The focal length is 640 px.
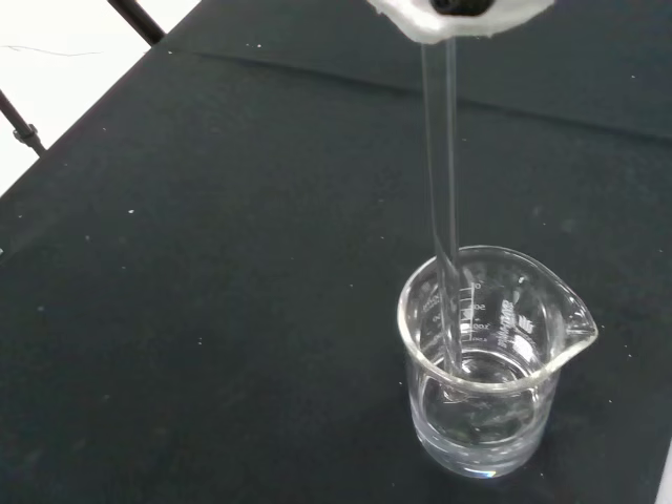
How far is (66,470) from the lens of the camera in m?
0.340

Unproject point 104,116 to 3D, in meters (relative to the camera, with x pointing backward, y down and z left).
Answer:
(-0.527, -0.112, 0.191)

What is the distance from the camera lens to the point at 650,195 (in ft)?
1.336

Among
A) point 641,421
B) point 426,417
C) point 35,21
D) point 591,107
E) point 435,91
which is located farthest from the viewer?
point 35,21

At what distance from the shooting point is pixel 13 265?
436mm

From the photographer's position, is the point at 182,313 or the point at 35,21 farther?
the point at 35,21

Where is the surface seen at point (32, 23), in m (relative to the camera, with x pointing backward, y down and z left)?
(-2.046, -0.727, 0.970)

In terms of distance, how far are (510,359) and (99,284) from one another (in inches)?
10.30

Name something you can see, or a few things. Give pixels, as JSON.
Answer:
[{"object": "thin clear glass rod", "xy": [442, 190]}, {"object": "small clear glass beaker", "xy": [488, 361]}]

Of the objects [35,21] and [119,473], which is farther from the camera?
[35,21]

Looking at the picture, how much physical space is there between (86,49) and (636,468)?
1976 mm

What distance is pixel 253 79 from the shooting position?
0.534 metres

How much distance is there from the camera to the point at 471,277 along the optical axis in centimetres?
29.1

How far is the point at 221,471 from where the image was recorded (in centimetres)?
33.0

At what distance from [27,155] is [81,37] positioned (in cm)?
65.0

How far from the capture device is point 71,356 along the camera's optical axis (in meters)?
0.385

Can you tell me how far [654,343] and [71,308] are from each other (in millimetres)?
343

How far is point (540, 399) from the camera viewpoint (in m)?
0.285
